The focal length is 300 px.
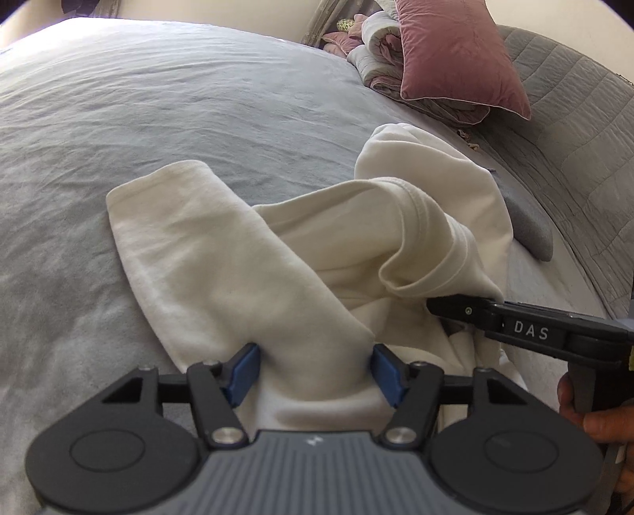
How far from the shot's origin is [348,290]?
173 millimetres

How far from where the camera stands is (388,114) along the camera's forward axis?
61.4cm

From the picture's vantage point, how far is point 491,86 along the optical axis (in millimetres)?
595

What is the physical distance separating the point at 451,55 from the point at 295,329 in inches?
35.04

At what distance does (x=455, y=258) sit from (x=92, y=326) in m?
0.204

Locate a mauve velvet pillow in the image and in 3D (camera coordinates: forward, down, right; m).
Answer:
(456,55), at (0.585, -0.632, 0.399)

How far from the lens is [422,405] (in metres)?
0.072

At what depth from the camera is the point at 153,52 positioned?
446 millimetres

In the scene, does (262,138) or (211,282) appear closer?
(211,282)

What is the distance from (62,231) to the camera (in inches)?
5.70

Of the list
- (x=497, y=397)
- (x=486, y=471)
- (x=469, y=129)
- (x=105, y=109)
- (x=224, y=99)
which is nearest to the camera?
(x=486, y=471)

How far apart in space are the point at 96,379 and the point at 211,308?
7.3 centimetres

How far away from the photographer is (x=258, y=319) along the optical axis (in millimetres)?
141

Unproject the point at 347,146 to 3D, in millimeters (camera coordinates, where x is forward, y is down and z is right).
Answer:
(386, -186, 45)

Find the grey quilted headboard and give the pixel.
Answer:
[575,131]

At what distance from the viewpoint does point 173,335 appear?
0.132 m

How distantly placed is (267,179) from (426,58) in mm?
737

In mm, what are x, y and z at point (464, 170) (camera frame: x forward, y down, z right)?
(262, -111, 153)

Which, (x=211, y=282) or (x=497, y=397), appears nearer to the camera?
(x=497, y=397)
